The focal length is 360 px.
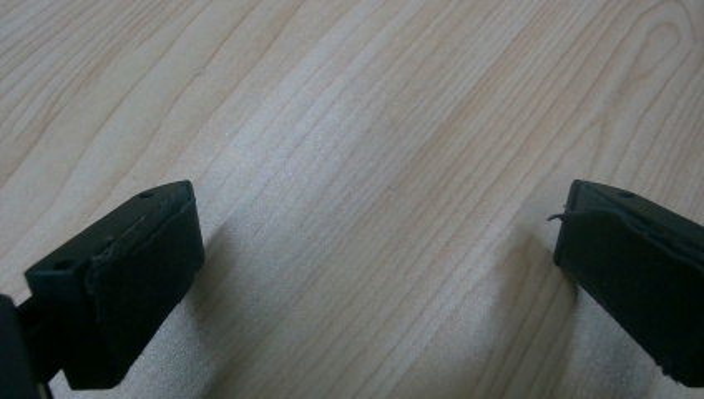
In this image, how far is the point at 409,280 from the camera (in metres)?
0.095

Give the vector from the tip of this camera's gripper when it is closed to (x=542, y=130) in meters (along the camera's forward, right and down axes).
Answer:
(0.001, 0.049, -0.024)

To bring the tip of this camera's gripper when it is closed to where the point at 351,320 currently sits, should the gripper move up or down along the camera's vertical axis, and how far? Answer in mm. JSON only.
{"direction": "down", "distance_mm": 28}

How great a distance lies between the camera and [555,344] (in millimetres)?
89

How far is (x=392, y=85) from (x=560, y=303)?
0.080 meters

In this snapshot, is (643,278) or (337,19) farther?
(337,19)

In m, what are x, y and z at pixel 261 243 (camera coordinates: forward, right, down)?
(0.098, -0.025, 0.012)

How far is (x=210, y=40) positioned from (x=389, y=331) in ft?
0.369

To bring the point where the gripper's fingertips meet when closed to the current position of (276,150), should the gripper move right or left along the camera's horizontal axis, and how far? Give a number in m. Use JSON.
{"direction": "left", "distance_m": 0.033}

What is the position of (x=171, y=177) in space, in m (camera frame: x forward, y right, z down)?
(0.105, -0.053, -0.007)

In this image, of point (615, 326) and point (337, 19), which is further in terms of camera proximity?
point (337, 19)

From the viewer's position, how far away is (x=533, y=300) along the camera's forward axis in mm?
93

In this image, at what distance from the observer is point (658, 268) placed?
0.200 ft

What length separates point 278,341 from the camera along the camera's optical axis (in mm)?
89

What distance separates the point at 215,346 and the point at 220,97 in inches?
2.96

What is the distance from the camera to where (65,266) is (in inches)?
2.07

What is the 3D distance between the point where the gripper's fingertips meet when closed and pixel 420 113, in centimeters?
3.2

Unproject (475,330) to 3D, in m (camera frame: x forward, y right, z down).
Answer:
(0.090, 0.031, 0.033)

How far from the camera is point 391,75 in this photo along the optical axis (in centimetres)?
12.0

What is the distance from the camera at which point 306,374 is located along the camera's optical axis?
8.6 centimetres

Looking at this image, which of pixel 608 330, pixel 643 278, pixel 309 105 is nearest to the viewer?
pixel 643 278

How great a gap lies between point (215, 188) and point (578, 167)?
108 millimetres

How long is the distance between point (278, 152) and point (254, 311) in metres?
0.046

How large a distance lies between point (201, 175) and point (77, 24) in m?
0.082

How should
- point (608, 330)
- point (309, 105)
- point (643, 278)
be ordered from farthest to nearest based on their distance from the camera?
point (309, 105), point (608, 330), point (643, 278)

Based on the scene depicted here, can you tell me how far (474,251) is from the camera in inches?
3.85

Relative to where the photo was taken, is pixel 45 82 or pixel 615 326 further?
pixel 45 82
